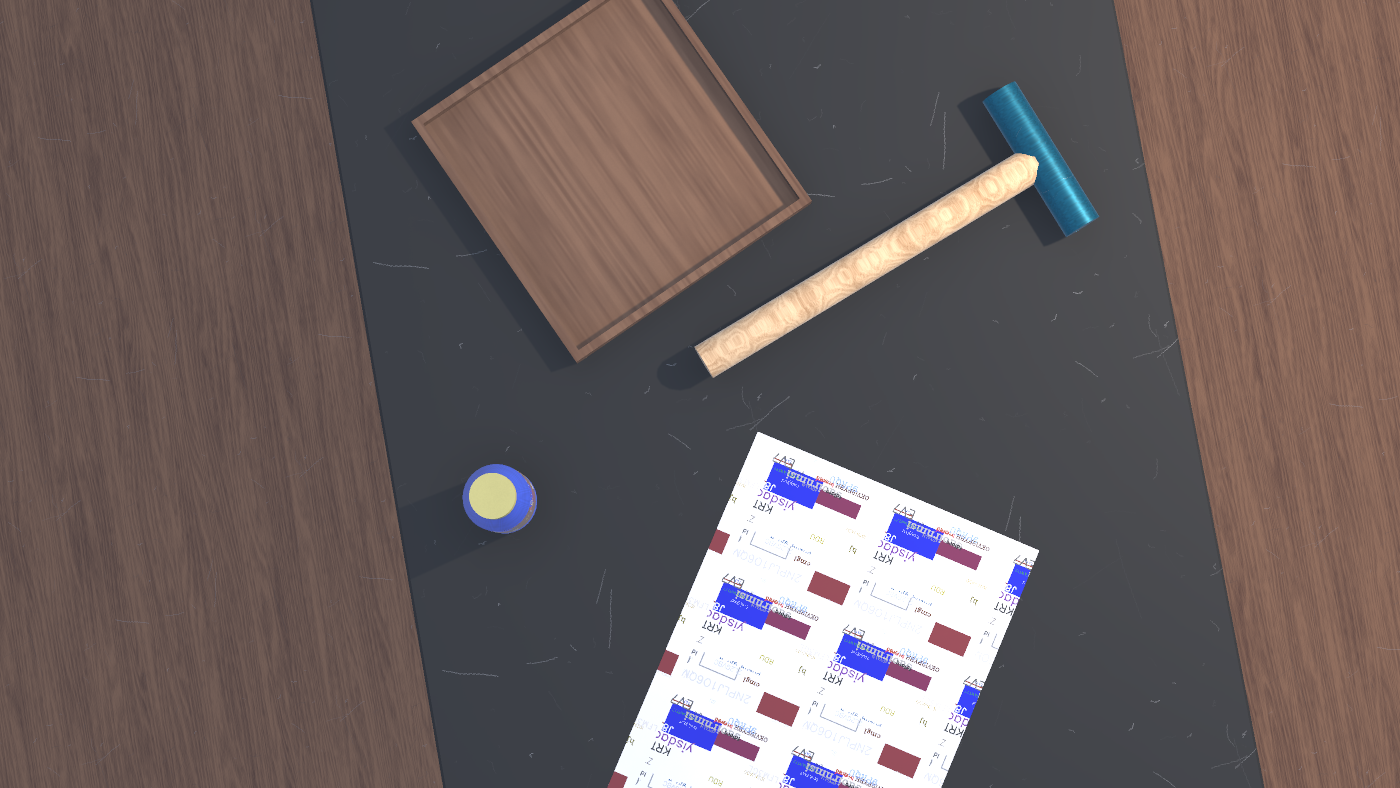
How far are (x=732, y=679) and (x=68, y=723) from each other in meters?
0.901

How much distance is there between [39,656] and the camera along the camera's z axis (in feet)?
8.137

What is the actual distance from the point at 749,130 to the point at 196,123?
2.772 ft

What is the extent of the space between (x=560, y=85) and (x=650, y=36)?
0.071 metres

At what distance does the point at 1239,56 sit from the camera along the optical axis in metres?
2.518

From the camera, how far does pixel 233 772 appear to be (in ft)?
8.110

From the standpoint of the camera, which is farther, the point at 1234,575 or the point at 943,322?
the point at 1234,575

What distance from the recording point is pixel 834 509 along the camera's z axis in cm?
183.1

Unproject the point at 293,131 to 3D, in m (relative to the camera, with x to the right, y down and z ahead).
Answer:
(-0.384, -0.248, 2.515)

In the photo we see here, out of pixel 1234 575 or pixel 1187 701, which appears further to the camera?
pixel 1234 575

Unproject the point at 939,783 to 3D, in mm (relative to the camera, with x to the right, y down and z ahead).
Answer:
(164, 266, 1817)

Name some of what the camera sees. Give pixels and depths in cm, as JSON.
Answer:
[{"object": "tray", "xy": [611, 166], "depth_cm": 184.5}]

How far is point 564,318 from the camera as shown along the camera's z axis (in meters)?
1.838

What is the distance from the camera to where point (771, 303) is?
182.1 cm

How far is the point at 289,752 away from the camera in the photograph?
247.3 centimetres

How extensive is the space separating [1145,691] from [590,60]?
1.903ft

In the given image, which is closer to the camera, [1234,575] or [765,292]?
[765,292]

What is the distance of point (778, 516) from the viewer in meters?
1.830
